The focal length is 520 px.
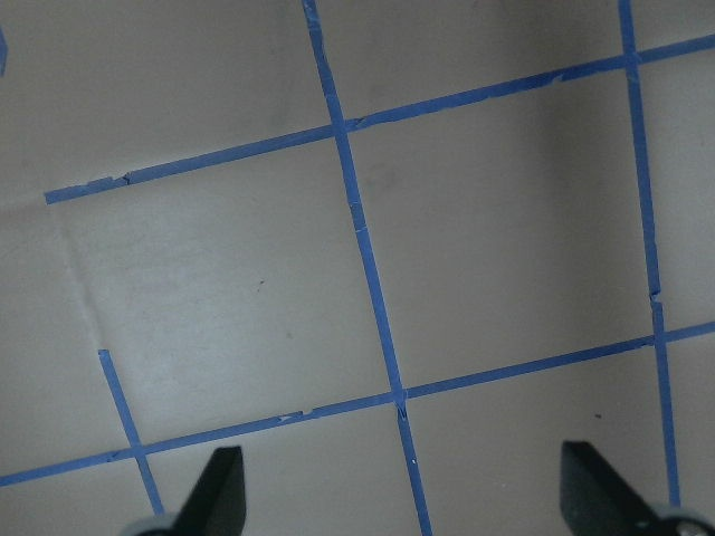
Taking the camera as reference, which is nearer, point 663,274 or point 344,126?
point 344,126

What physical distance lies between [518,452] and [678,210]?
0.26 m

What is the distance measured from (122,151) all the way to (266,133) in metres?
0.12

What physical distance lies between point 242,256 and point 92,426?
215mm

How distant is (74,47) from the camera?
1.333 ft

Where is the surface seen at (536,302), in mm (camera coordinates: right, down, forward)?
(155, 30, 455)

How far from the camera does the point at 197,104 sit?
417 millimetres

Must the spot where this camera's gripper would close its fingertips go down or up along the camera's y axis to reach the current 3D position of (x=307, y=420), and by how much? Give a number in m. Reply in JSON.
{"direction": "down", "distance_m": 0.082}

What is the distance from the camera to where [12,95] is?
0.41 meters

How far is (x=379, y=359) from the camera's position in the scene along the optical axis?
46.4 centimetres

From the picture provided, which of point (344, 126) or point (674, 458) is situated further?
point (674, 458)

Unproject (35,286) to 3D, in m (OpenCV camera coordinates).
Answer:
(-0.280, 0.016, 0.447)

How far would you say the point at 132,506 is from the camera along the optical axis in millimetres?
493

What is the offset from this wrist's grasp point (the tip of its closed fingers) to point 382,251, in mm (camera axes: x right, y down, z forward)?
(8, -72, 284)

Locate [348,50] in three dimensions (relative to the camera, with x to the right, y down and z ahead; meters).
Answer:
(-0.009, -0.171, 0.409)

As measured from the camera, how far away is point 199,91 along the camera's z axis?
415 mm

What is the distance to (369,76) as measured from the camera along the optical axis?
16.29 inches

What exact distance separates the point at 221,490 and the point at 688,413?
1.631 feet

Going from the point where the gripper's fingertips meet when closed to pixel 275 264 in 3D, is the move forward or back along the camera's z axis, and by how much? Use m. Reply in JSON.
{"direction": "forward", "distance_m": 0.285}

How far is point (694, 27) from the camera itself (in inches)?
16.06

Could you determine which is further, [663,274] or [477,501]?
[477,501]

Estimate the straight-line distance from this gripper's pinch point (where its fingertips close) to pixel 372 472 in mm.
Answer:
355

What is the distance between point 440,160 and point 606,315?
201 mm

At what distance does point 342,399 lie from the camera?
0.47m

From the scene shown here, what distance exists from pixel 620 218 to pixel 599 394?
0.16 m
